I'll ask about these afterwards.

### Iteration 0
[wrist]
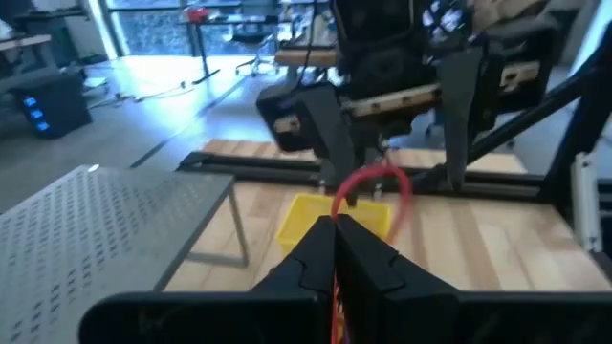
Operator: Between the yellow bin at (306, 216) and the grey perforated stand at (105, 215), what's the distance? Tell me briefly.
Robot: Looks like 28.8 cm.
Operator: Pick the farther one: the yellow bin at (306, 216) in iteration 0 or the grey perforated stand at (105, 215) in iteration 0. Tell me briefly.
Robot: The yellow bin lies farther out.
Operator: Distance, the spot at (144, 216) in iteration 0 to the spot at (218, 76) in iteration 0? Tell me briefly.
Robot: About 462.6 cm, straight-line.

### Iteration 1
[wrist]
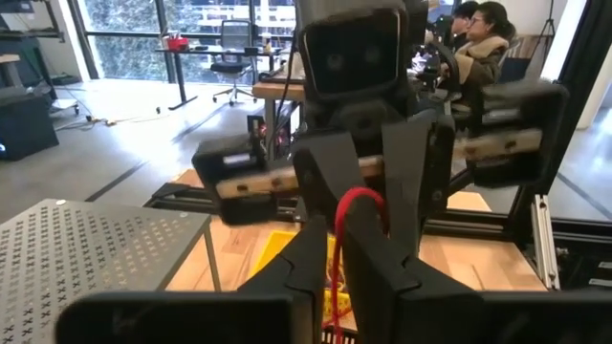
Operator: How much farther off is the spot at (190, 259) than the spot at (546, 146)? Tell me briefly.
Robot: Looks like 37.4 cm.
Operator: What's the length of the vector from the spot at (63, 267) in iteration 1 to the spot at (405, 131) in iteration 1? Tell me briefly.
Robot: Best guess: 33.9 cm.
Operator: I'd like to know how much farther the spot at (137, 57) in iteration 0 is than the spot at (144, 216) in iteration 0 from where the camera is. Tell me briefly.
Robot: It's 470.1 cm deeper.
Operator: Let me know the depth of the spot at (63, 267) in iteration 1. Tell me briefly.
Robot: The camera is 29.7 cm from the spot at (63, 267) in iteration 1.
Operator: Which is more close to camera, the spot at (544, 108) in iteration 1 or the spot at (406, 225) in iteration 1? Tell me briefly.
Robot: That would be the spot at (406, 225) in iteration 1.
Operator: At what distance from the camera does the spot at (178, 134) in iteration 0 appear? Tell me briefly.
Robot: Depth: 290.6 cm.
